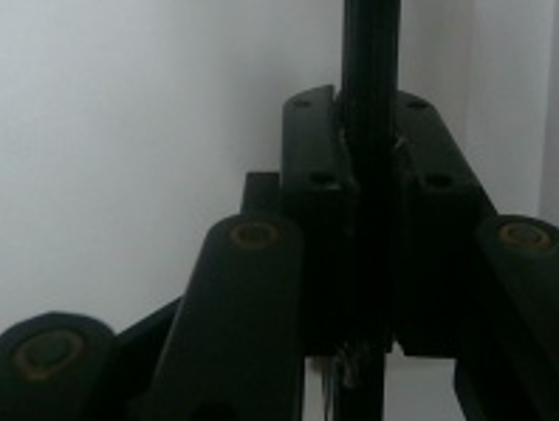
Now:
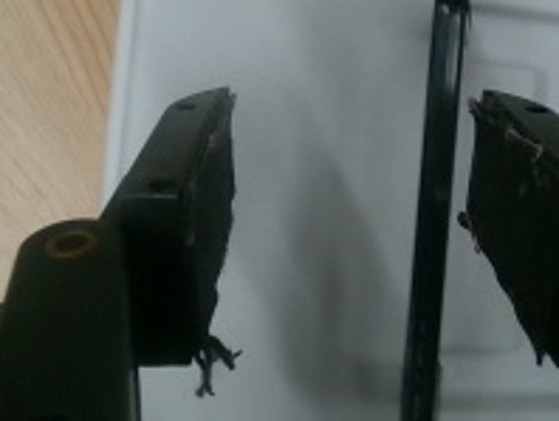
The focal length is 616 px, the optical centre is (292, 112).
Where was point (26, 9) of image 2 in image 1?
out of view
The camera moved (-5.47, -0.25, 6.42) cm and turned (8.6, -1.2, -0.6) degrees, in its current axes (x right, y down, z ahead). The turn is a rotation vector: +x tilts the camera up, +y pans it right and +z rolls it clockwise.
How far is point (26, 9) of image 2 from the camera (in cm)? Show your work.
In image 1: out of view, so can't triangulate
Depth by eye ≈ 17.6 cm
